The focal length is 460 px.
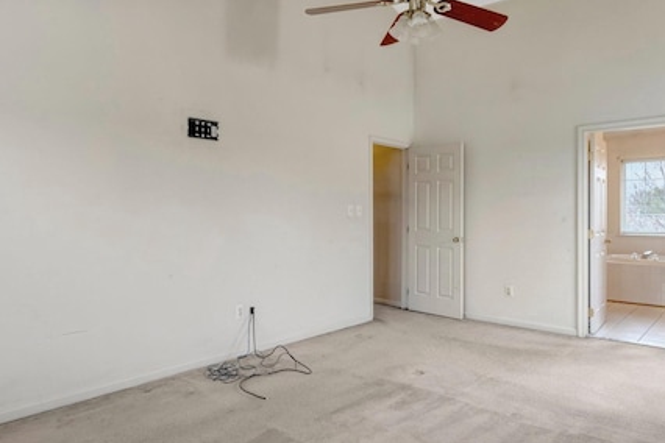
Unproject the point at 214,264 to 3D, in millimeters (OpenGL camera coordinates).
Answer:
(-932, -341, -3731)

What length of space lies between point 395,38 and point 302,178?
1905mm

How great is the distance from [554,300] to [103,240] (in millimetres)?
4067

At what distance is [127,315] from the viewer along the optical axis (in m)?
3.26

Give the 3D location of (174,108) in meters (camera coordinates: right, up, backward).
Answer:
(-1.17, 0.84, -3.48)

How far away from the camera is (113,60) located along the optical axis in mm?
3176

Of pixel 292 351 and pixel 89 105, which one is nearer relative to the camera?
pixel 89 105

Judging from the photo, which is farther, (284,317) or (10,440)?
(284,317)

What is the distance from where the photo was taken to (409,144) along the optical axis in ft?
18.4

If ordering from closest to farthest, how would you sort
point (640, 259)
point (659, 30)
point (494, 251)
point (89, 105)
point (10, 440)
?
point (10, 440) → point (89, 105) → point (659, 30) → point (494, 251) → point (640, 259)

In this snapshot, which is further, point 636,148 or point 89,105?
point 636,148

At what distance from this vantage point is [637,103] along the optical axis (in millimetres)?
4068

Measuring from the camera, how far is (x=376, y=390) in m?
3.18

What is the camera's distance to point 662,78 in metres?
3.94

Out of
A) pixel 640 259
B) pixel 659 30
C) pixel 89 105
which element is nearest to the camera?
pixel 89 105

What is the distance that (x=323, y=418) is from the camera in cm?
275

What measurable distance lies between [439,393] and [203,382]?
1.66 meters

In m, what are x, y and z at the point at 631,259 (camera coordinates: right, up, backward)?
(4.08, -0.52, -6.18)

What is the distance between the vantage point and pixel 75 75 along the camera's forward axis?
3004 millimetres

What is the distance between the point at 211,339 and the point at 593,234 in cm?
373

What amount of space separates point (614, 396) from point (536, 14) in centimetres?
367

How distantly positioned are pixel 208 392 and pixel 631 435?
8.43ft

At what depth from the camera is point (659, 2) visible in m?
3.94
